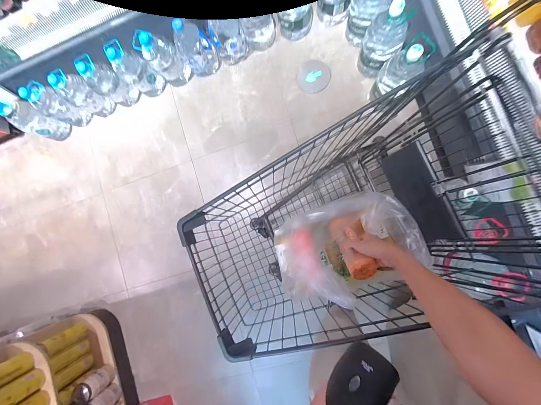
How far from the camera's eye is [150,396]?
1.34 meters

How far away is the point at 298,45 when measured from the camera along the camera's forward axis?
1278 millimetres

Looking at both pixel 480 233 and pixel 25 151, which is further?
pixel 25 151

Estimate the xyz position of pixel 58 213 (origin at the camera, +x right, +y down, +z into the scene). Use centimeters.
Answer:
(-120.1, 6.3, 139.1)

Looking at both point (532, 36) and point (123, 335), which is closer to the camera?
point (532, 36)

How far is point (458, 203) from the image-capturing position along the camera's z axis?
0.88 metres

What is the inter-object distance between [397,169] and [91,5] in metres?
1.50

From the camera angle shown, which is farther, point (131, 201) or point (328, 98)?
point (131, 201)

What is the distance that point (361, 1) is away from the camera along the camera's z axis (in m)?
1.03

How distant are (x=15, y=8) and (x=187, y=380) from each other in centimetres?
190.6

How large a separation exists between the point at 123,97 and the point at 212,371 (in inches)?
62.00

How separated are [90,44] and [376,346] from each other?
1.62 metres

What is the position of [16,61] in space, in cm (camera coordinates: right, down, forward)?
(-114.7, -63.9, 111.1)

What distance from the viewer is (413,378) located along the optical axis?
0.54 metres

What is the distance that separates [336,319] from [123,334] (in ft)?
4.36

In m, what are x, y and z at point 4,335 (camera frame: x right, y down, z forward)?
(-1.453, 0.726, 1.344)

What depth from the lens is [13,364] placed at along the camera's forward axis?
930 millimetres

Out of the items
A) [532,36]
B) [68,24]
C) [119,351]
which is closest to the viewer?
[532,36]

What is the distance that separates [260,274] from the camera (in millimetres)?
846

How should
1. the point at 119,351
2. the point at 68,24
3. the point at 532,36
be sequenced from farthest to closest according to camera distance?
the point at 119,351 > the point at 68,24 > the point at 532,36

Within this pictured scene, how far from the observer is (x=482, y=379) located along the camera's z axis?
0.964 ft

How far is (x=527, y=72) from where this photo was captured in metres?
0.78

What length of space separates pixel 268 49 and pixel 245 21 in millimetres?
171
